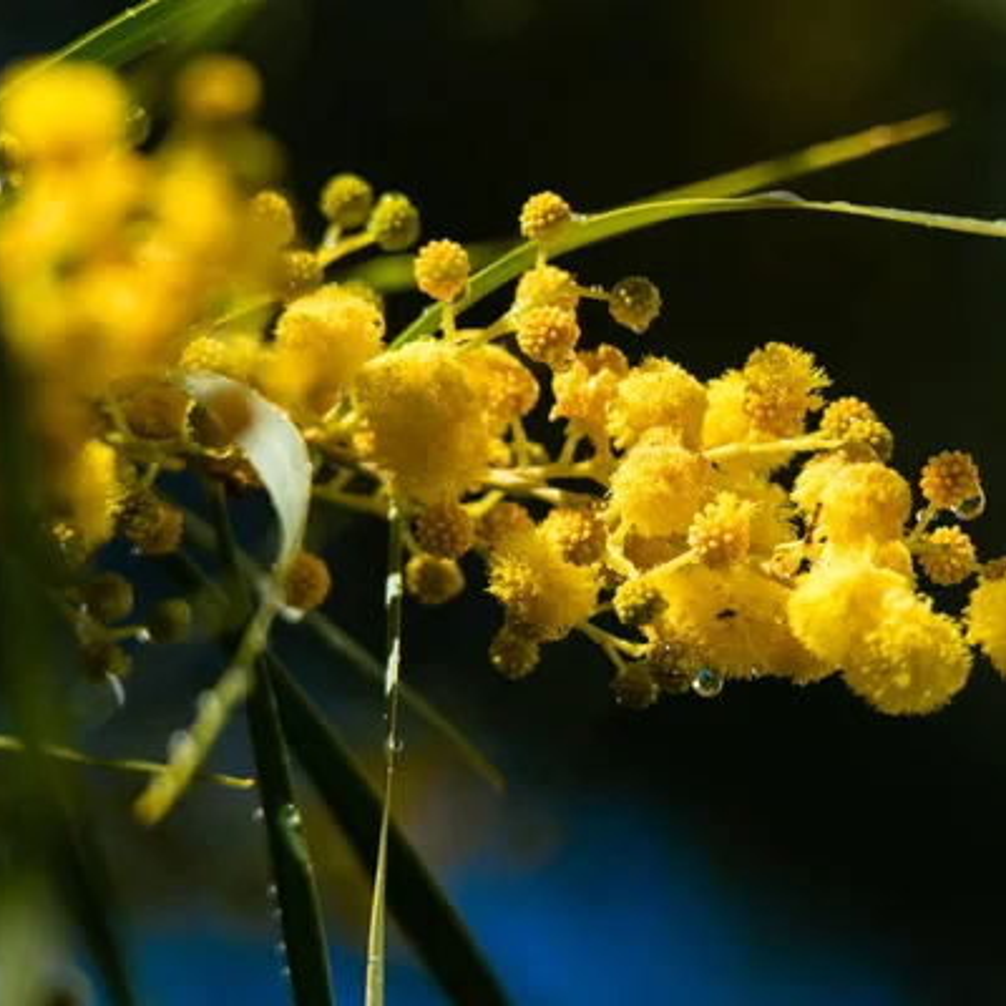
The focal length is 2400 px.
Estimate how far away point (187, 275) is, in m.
0.17
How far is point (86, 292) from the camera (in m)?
0.17
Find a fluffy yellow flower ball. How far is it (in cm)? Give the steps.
Position in the image: (423, 421)
Endpoints: (393, 350), (458, 496)
Size in pixels = sqrt((458 - 393)^2 + (496 - 350)^2) = 160 px
True size: about 1.2 cm
Depth = focal length * true size / size in pixels = 2400 * 1.2 / 160 = 18.0 cm
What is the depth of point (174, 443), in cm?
18.0
